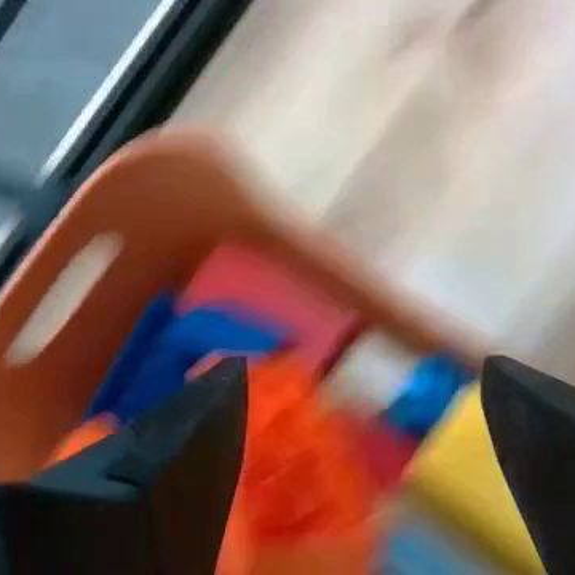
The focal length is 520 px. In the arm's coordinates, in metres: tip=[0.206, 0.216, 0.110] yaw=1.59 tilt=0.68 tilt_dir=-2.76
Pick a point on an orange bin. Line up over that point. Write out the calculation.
Orange bin: at (168, 202)
Where the gripper would land: (413, 408)
Offset right in the picture ~ -0.071 m
Offset up in the picture ~ 0.066 m
Picture right, in the arm's axes = (cos(yaw), sin(yaw)) = (cos(1.59), sin(1.59)) = (-0.019, 1.000)
Picture up, in the arm's axes = (-sin(yaw), cos(yaw)) = (-1.000, -0.019)
Move = offset right * picture right + offset up * picture up = -0.071 * (-0.019, 1.000) + 0.066 * (-1.000, -0.019) = (-0.065, -0.072) m
Goal = tip + move = (0.206, 0.216) + (-0.065, -0.072) = (0.141, 0.144) m
Length of the move = sqrt((-0.065)**2 + (-0.072)**2) = 0.097 m
Lined up to begin with (within 0.02 m)? 0.097 >= 0.02, so no
